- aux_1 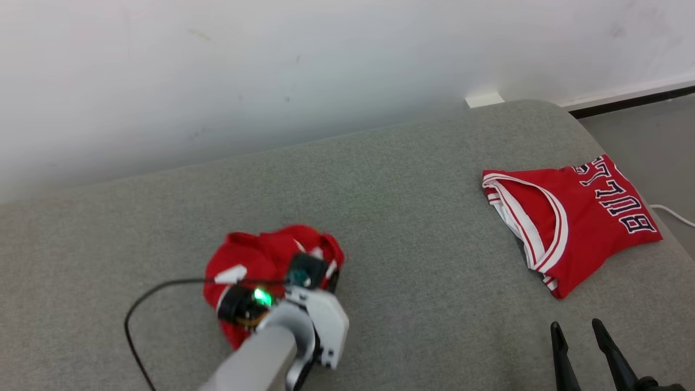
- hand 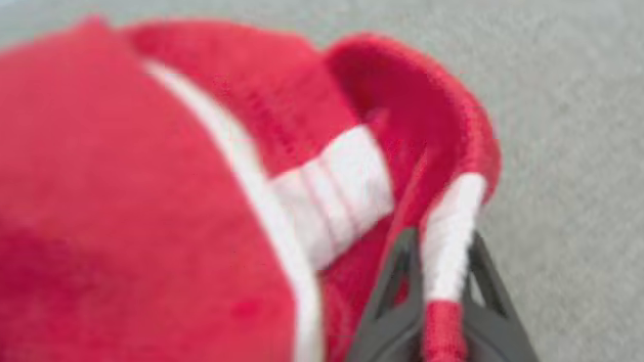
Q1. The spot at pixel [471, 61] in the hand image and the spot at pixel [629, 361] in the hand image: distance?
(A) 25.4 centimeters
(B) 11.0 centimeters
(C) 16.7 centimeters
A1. B

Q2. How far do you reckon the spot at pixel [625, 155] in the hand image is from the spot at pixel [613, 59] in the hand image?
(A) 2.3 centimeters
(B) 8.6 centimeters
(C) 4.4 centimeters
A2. C

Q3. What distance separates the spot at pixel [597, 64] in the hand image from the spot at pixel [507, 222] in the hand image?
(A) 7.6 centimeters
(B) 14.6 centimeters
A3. A

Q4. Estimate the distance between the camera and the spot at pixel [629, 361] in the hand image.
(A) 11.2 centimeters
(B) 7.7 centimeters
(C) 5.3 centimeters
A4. A

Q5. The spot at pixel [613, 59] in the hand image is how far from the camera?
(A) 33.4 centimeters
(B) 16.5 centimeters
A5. B

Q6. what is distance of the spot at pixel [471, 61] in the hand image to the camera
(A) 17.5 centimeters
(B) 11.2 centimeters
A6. A

